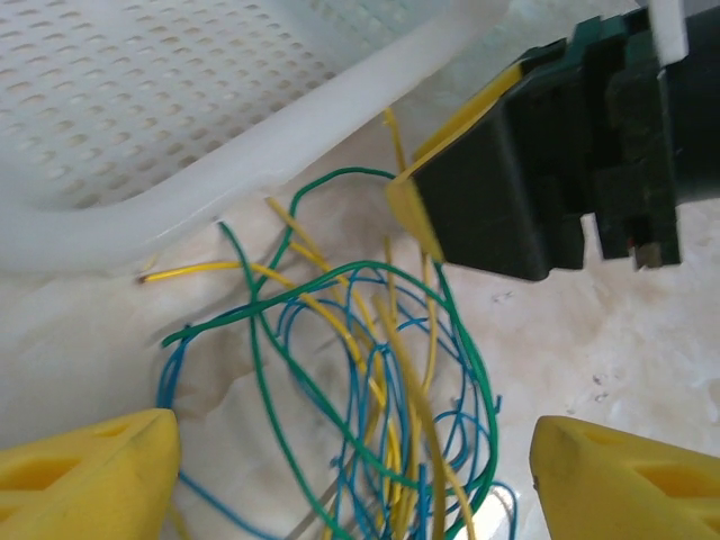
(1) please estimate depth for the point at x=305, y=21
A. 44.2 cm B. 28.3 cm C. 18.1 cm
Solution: B.
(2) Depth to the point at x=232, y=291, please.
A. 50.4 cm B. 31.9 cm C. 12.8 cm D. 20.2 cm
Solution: D.
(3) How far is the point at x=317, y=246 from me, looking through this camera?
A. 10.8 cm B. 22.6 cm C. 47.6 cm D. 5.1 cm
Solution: B.
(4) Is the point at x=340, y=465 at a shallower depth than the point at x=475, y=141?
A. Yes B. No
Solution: B.
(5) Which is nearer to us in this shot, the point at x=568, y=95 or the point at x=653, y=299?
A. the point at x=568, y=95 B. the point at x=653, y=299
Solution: A.
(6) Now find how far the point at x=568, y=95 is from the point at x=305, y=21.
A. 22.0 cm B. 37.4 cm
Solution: A.
